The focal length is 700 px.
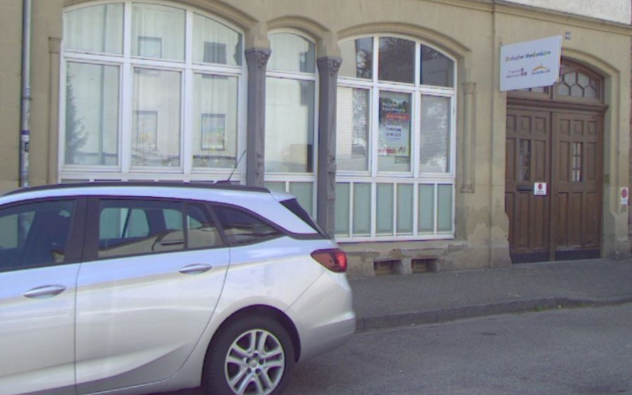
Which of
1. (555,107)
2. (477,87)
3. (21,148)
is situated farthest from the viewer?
(555,107)

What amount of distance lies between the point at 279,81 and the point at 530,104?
4816 millimetres

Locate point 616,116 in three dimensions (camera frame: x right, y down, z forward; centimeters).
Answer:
(554, -146, 1322)

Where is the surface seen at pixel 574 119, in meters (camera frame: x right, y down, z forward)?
(4.70, -1.37, 13.03)

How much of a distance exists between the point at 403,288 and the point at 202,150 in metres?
3.15

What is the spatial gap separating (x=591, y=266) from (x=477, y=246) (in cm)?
194

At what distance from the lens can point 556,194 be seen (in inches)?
507

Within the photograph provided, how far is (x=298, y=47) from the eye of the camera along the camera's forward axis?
33.4 ft

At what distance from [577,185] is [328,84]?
19.1 feet

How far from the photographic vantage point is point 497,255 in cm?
1156

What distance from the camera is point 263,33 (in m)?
9.34

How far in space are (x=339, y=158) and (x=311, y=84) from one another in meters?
1.17

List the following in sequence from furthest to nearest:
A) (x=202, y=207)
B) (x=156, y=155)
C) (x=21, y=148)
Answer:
(x=156, y=155) → (x=21, y=148) → (x=202, y=207)

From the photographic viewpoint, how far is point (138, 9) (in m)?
8.91

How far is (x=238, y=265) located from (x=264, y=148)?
18.3 ft

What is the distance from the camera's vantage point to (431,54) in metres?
12.6

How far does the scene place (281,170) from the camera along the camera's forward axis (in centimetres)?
978

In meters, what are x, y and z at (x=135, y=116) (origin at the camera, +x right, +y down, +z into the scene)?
(-2.34, -1.02, 8.90)

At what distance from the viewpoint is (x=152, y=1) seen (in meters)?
9.02

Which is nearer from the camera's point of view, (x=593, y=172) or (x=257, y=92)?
(x=257, y=92)

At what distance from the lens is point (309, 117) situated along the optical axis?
391 inches

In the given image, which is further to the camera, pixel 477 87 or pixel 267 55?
pixel 477 87
